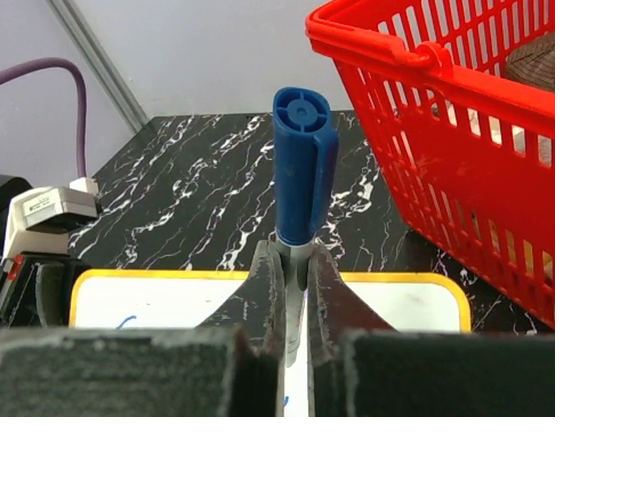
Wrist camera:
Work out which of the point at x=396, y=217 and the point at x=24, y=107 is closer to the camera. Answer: point at x=396, y=217
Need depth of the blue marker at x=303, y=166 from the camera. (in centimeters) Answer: 9.3
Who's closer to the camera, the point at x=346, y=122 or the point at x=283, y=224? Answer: point at x=283, y=224
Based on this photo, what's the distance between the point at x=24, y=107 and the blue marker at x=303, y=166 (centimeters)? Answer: 80.6
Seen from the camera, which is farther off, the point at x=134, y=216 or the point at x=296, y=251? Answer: point at x=134, y=216
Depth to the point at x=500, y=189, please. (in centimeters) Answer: 27.5
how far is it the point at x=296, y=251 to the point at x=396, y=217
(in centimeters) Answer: 39.9
